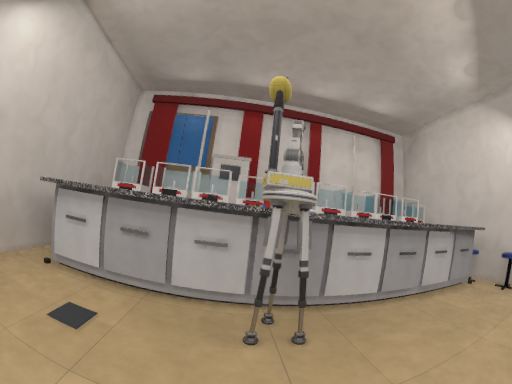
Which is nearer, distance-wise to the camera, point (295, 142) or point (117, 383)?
point (117, 383)

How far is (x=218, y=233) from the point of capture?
167.3 centimetres

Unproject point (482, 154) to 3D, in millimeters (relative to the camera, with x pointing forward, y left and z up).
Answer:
(2370, -3991, 661)

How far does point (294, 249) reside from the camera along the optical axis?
5.675ft

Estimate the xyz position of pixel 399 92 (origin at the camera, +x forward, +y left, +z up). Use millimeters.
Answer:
(3108, -2586, 1793)

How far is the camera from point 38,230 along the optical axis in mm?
1735

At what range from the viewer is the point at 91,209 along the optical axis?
1.56 meters

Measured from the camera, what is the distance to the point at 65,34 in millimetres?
1468

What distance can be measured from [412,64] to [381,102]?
1.30m

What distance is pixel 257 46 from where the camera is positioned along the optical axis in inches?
107.78

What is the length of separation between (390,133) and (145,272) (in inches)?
227.42

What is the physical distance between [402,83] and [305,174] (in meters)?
2.59

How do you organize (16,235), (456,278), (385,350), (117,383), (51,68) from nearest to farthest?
(117,383) → (385,350) → (16,235) → (51,68) → (456,278)

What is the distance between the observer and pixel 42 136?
167.3 centimetres

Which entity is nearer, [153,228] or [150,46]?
[153,228]

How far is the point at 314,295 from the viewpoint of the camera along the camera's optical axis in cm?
171.3

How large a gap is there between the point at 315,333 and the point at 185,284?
3.481ft

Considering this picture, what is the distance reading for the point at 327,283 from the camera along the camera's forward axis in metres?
1.74

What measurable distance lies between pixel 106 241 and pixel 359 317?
7.376 feet

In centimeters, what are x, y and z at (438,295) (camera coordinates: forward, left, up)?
(179.8, -219.3, -124.4)

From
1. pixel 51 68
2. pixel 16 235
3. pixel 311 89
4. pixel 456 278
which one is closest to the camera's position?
pixel 16 235

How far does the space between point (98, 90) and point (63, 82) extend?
0.86 meters

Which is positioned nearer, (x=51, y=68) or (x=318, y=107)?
(x=51, y=68)
